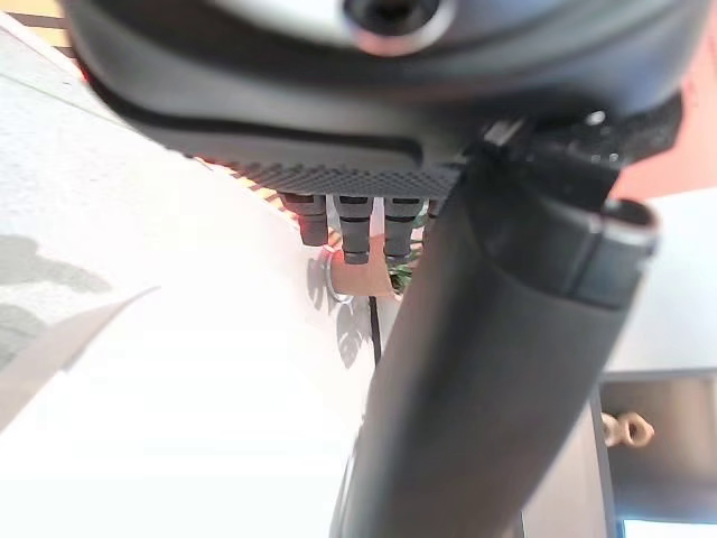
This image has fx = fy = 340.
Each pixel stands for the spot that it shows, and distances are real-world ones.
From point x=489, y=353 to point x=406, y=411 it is 19 millimetres.
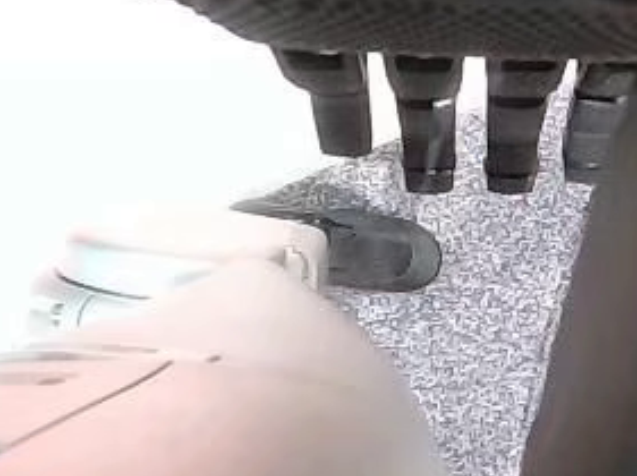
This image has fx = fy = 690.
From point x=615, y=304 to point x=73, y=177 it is 613 millimetres.
